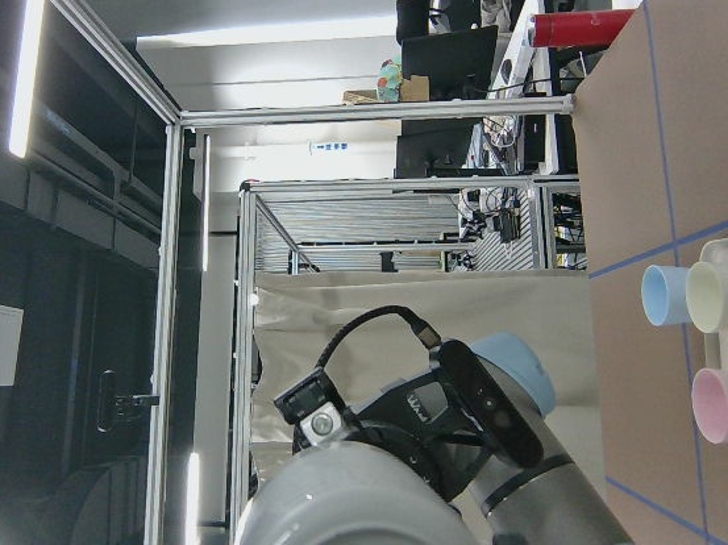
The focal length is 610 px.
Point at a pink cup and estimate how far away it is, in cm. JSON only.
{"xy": [708, 394], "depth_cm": 65.3}
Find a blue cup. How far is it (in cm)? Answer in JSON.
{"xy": [662, 287], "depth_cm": 74.9}
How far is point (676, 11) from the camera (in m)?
0.870
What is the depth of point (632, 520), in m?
1.059
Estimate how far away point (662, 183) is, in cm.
92.5
